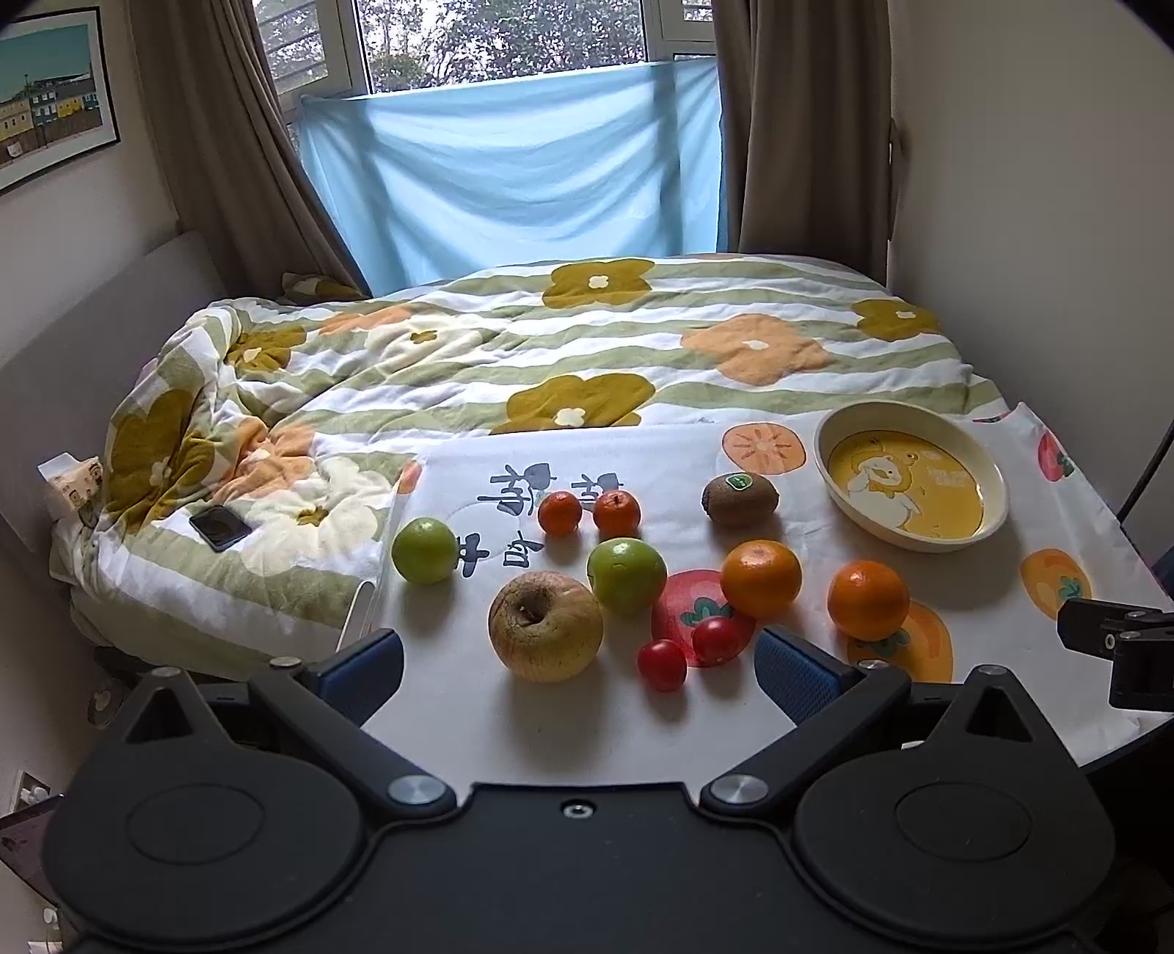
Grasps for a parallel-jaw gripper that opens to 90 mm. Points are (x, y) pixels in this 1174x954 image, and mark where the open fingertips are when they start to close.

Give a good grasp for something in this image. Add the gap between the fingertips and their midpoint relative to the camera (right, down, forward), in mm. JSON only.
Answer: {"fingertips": [[528, 539], [591, 507]], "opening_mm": 61, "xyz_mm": [-14, 11, 457]}

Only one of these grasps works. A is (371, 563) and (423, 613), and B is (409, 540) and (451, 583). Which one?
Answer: B

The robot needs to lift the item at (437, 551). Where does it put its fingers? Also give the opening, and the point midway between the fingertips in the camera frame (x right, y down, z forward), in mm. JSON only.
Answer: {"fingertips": [[395, 594], [467, 534]], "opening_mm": 78, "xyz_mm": [-116, 43, 425]}

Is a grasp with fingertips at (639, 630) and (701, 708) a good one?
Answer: Yes

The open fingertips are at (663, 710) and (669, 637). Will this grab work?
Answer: Yes

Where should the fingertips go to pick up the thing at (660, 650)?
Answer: [[658, 726], [659, 623]]

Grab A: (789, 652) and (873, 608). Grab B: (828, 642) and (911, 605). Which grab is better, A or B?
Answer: B

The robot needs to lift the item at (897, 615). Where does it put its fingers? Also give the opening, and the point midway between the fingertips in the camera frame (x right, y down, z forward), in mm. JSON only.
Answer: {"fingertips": [[807, 597], [916, 621]], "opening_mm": 88, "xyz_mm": [205, 72, 351]}

